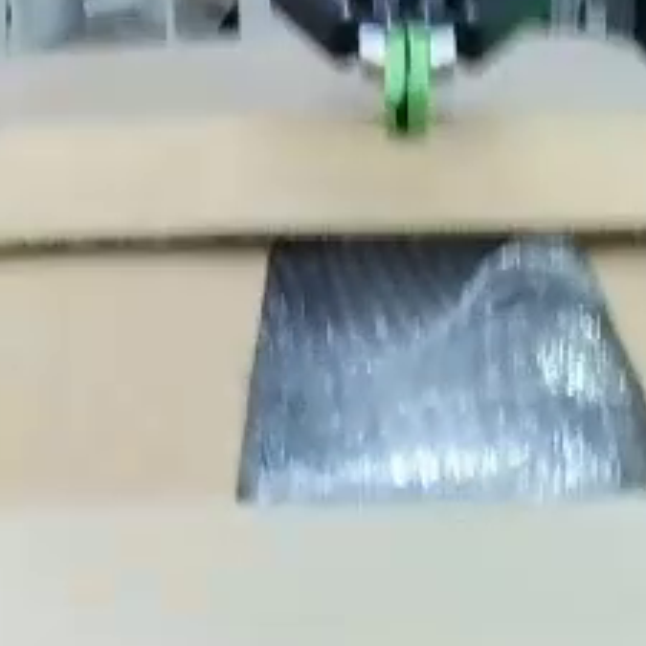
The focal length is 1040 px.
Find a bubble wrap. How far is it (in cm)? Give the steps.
Location: (463, 357)
Endpoints: (254, 373), (630, 364)
Size in the image = √((630 − 254)² + (373 − 364)²) = 376 px
Actual size ≈ 10.4 cm
Depth = focal length × actual size ÷ size in the image = 1040 × 10.4 ÷ 376 = 28.8 cm
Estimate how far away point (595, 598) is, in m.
0.185
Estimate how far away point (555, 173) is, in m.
0.363
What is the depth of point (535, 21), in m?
0.427
